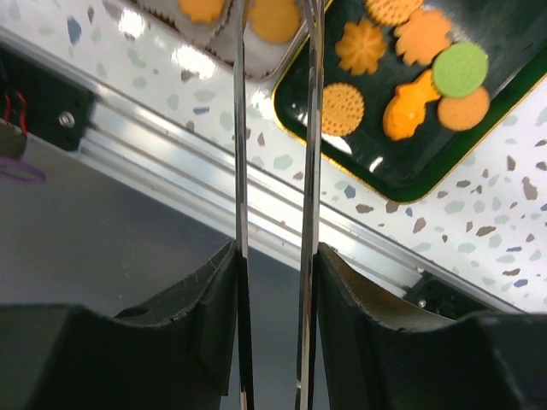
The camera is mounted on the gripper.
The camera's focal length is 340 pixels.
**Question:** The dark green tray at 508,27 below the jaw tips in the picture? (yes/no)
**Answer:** No

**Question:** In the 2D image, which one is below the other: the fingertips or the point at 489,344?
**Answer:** The point at 489,344

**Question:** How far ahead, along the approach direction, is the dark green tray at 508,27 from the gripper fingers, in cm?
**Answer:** ~21.3 centimeters

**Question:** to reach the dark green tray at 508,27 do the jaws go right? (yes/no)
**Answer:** Yes

